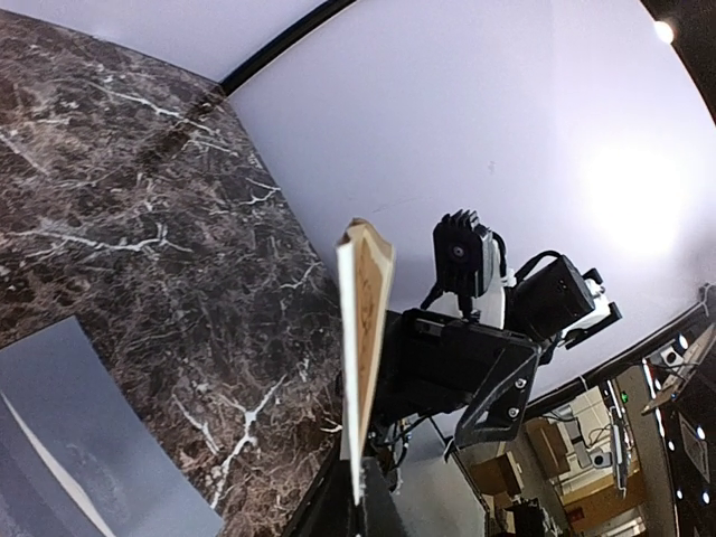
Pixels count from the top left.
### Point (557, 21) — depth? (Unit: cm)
Depth: 61.9 centimetres.

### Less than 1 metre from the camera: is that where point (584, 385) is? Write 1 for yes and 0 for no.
1

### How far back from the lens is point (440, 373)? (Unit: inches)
10.6 inches, roughly.

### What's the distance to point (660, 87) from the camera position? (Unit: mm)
That's 571 millimetres.

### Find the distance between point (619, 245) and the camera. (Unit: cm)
66.4 centimetres, roughly.

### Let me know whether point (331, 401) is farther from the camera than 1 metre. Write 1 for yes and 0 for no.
0

